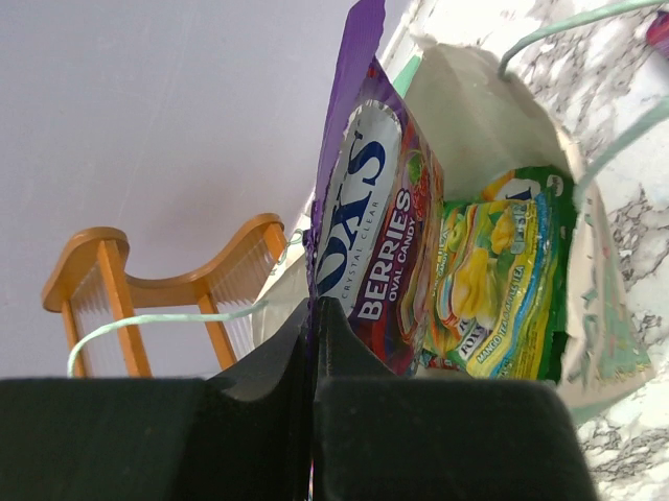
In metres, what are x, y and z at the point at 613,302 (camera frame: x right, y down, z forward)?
(0.125, 0.021, 0.185)

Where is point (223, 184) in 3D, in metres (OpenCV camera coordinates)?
(-0.131, -0.081, 0.464)

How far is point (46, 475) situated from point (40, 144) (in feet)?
1.26

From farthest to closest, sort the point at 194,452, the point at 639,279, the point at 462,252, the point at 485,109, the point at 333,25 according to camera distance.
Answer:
1. the point at 333,25
2. the point at 639,279
3. the point at 462,252
4. the point at 485,109
5. the point at 194,452

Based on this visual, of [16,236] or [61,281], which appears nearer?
[61,281]

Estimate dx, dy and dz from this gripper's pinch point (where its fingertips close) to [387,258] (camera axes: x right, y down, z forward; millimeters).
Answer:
(27, -18, 15)

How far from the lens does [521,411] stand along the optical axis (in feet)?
0.10

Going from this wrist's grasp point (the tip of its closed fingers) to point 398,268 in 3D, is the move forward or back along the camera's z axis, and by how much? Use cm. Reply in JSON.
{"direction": "forward", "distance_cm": 2.2}

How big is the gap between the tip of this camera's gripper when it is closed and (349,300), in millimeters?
13

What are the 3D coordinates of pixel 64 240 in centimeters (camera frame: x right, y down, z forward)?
(-25.9, -1.5, 38.3)

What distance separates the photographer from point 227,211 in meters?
0.49

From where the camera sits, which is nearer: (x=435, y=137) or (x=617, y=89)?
(x=435, y=137)

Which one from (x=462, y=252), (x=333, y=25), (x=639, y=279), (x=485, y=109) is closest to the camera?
(x=485, y=109)

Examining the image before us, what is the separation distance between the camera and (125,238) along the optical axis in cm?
31.3

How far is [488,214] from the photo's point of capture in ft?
0.93

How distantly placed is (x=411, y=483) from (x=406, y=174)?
0.15m

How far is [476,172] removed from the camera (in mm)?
310

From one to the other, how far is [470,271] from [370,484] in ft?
0.89

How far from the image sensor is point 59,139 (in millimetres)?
333

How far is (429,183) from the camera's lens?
0.627ft

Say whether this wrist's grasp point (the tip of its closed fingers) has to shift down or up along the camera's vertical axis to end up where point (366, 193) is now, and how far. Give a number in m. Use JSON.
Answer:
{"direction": "up", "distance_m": 0.041}

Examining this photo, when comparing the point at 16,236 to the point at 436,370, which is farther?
the point at 16,236

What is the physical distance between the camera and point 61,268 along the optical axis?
0.31 m

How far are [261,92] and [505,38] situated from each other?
0.835 feet

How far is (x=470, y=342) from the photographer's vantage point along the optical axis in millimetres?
274

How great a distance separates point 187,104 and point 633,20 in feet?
1.31

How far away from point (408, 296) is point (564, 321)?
11.8 cm
